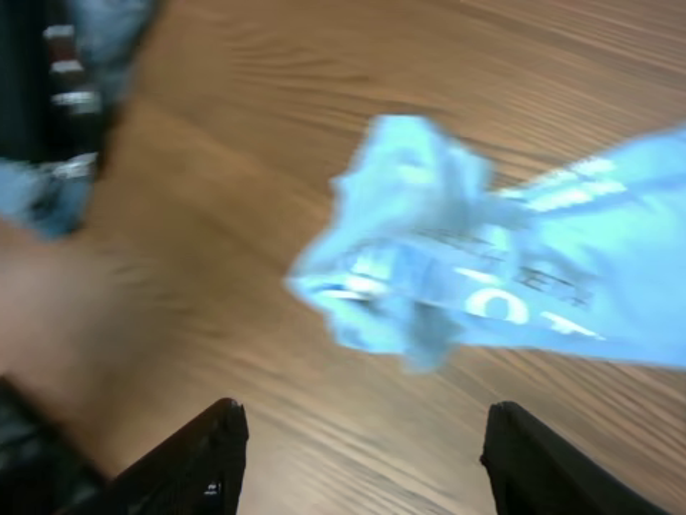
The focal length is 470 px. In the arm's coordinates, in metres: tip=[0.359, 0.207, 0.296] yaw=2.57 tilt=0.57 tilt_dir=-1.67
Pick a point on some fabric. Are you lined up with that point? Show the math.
Fabric: pixel (640, 259)
Spot straight below the gripper: (467, 325)
Offset right in the picture ≈ 0.125 m
Offset up in the picture ≈ 0.050 m
Picture right, in the arm's axes = (cos(yaw), sin(yaw)) = (cos(2.57), sin(2.57)) = (-0.841, 0.541)
Picture up, in the arm's axes = (-sin(yaw), cos(yaw)) = (-0.541, -0.841)
Move = offset right × picture right + offset up × picture up = 0.125 × (-0.841, 0.541) + 0.050 × (-0.541, -0.841) = (-0.132, 0.026) m
Target = tip + move = (0.359, 0.207) + (-0.132, 0.026) = (0.227, 0.233) m
Length of the move = √((-0.132)² + 0.026²) = 0.135 m
Lined up (within 0.02 m)? 0.135 ≥ 0.02, so no
